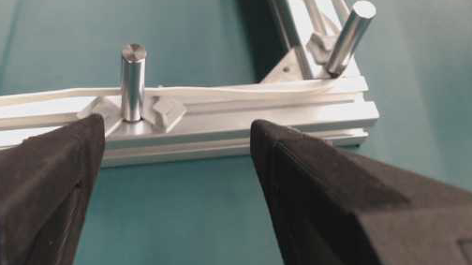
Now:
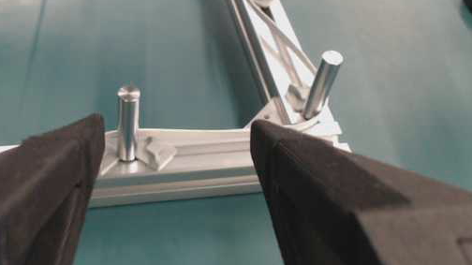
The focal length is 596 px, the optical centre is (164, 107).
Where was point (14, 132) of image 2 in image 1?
[9, 80]
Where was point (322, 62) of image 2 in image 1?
[352, 13]
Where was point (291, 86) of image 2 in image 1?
[314, 35]
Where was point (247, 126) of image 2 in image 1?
[263, 84]
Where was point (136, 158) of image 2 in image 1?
[142, 118]
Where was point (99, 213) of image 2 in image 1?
[102, 174]
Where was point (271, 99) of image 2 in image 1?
[291, 49]
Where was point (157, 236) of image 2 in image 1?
[164, 201]
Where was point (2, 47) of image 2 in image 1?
out of view
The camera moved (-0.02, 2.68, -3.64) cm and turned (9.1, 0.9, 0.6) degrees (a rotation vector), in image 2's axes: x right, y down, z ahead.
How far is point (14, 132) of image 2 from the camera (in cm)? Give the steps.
In image 1: (9, 80)
Lens distortion: small
Corrected for the turn = (9, 80) rotated by (-9.1, -0.9, -0.6) degrees = (-2, 177)
Parallax in y = 177 - 132 = 45 px
Pixels from centre = 177 - 107 = 70 px
Depth = (focal length × move down - pixels from centre × move ahead) / parallax = (596 × 2.68 - 70 × (-3.64)) / 45 = (1597.28 - (-254.8)) / 45 = 1852.08 / 45 = 41.2 cm
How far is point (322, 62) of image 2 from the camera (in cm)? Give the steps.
In image 1: (352, 13)
Lens distortion: small
Corrected for the turn = (352, 13) rotated by (-9.1, -0.9, -0.6) degrees = (339, 107)
Parallax in y = 107 - 62 = 45 px
Pixels from centre = 107 - 107 = 0 px
Depth = (focal length × move down - pixels from centre × move ahead) / parallax = (596 × 2.68 - 0 × (-3.64)) / 45 = (1597.28 - 0) / 45 = 1597.28 / 45 = 35.5 cm
